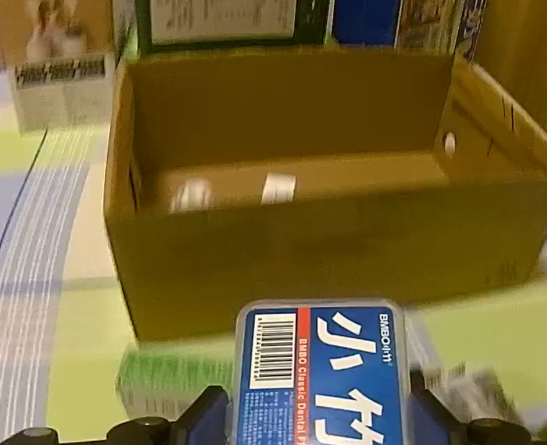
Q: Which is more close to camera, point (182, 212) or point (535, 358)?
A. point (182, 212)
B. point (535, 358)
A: A
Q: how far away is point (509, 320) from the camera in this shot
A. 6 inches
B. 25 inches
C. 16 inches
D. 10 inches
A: C
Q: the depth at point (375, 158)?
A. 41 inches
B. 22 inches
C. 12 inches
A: B
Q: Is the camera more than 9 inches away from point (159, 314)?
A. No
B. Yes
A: B
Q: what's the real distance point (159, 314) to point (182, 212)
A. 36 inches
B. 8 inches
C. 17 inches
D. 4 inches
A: D
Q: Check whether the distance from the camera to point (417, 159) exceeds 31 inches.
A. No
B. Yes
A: A
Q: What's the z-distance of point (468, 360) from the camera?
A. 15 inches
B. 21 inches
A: A
